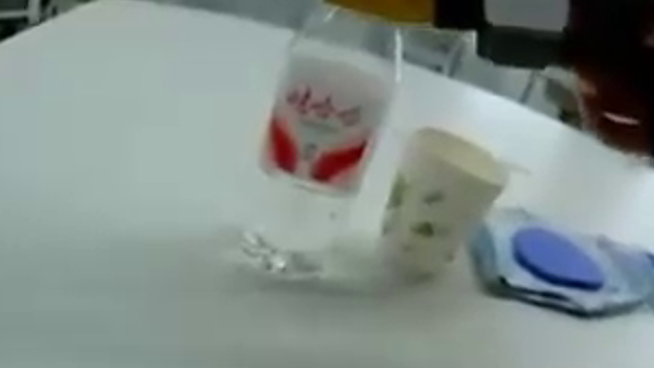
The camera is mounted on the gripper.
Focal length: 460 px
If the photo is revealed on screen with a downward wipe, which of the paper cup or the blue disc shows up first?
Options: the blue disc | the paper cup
the paper cup
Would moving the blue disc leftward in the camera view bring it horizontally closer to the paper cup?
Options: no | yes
yes
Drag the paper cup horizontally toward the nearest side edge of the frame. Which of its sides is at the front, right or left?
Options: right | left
right
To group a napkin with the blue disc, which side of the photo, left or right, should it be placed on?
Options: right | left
right
